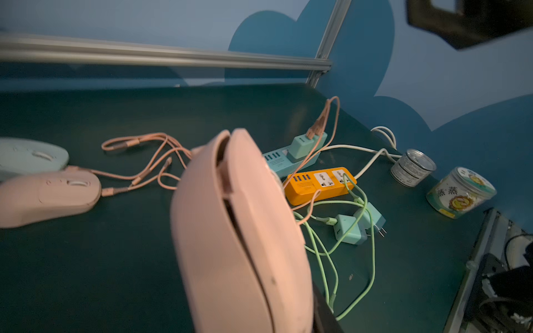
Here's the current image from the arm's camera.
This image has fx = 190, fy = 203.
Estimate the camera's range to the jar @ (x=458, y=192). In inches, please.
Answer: 15.8 inches
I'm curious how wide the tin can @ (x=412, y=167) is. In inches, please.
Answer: 3.6 inches
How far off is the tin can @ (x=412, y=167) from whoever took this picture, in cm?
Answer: 44.5 centimeters
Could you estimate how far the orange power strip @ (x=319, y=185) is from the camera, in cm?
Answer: 34.6 centimeters
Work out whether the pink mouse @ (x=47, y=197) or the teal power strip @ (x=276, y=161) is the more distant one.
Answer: the teal power strip
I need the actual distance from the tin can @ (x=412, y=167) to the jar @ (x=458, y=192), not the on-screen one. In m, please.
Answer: 0.094 meters
